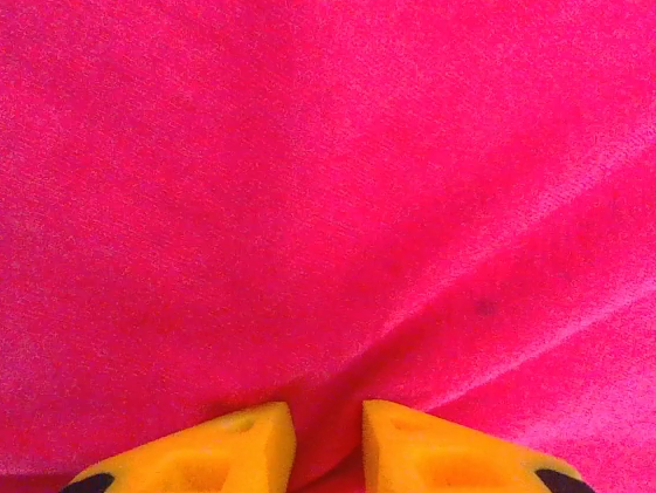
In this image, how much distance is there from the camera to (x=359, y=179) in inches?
3.10

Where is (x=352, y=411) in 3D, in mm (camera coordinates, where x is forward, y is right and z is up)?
(90, 5, -32)

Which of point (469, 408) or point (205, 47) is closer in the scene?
point (205, 47)

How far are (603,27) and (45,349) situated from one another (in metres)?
0.107

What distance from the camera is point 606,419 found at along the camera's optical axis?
9.9 centimetres

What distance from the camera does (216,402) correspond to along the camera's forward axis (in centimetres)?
8.4

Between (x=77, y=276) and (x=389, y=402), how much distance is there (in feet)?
0.193

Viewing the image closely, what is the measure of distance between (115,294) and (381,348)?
0.160 ft

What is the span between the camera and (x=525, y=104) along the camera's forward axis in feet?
0.261

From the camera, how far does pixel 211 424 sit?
3.03 inches

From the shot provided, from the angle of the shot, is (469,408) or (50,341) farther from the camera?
(469,408)

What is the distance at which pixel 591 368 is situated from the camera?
0.319ft

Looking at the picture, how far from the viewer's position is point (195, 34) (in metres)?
0.069

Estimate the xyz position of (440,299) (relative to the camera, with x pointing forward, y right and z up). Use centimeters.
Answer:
(8.7, 2.1, -1.0)

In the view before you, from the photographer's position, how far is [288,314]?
8.3 cm

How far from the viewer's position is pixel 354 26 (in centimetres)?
7.2

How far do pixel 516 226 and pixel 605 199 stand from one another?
18mm

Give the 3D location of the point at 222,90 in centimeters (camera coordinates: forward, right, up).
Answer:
(7.2, -1.7, 2.4)

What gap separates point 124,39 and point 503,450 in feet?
0.273

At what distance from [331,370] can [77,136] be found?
5.9 centimetres

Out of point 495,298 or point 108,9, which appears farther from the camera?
point 495,298
